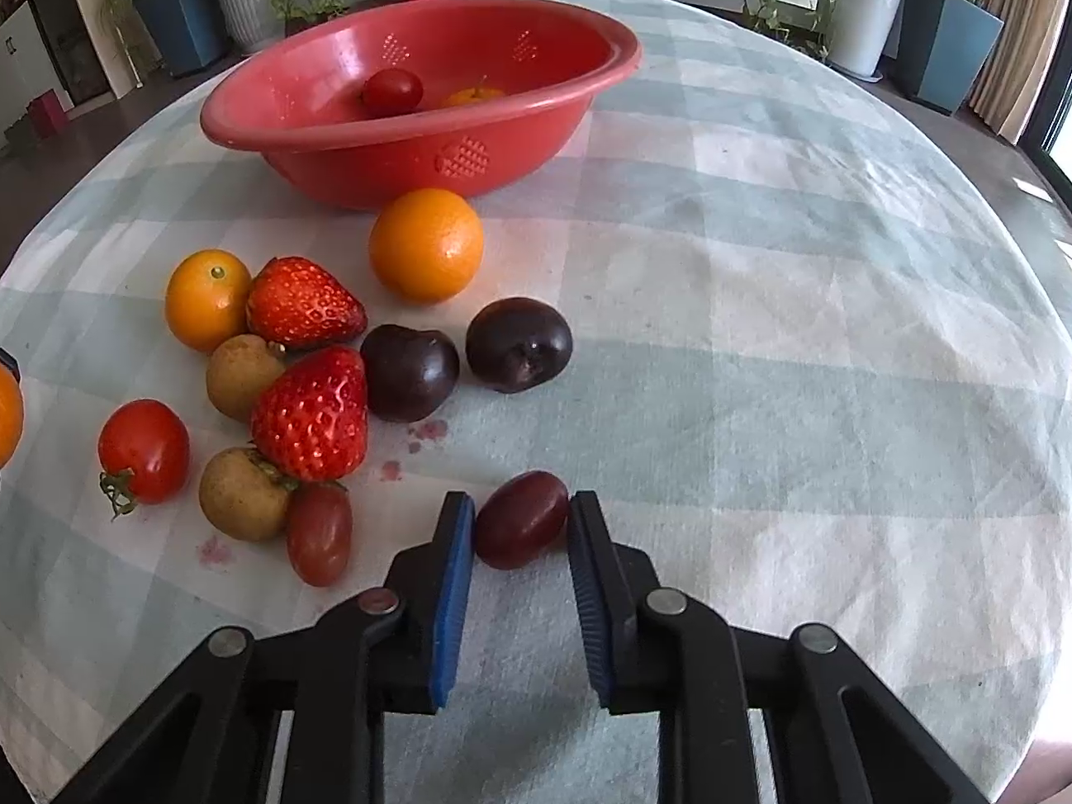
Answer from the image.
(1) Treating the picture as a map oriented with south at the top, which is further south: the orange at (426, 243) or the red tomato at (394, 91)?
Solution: the red tomato
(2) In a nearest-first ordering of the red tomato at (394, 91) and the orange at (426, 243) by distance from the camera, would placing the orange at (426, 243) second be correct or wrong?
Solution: wrong
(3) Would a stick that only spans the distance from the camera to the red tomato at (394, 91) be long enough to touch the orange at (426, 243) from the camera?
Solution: yes
